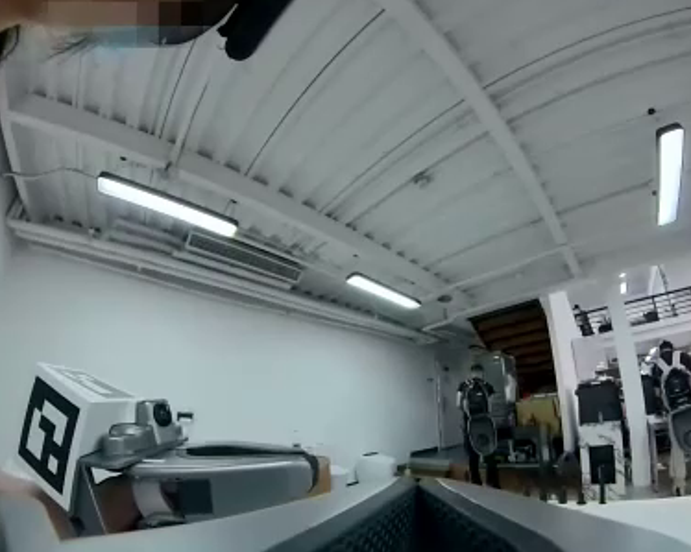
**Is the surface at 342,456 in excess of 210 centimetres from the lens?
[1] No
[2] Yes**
[2] Yes

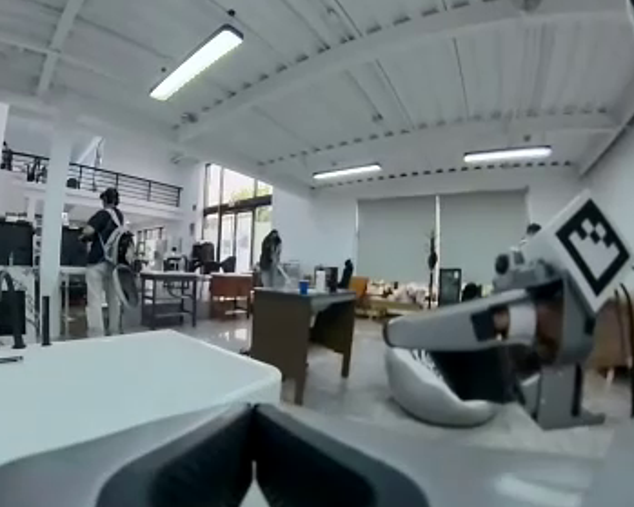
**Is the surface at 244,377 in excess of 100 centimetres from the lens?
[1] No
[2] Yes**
[1] No

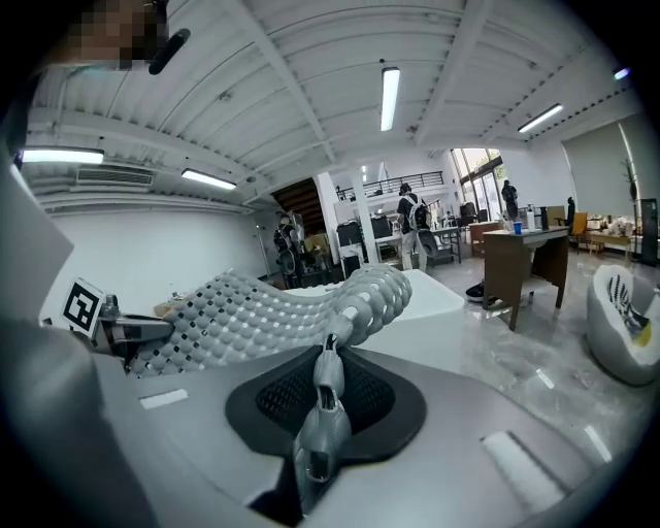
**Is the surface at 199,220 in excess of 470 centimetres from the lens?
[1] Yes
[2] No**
[2] No

